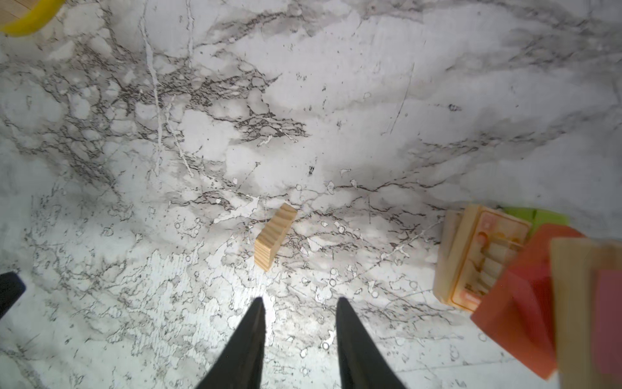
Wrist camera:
Relative to where the gripper currently aims, the tower at pixel (525, 286) lies 3.7 inches to the right and 0.5 inches up.
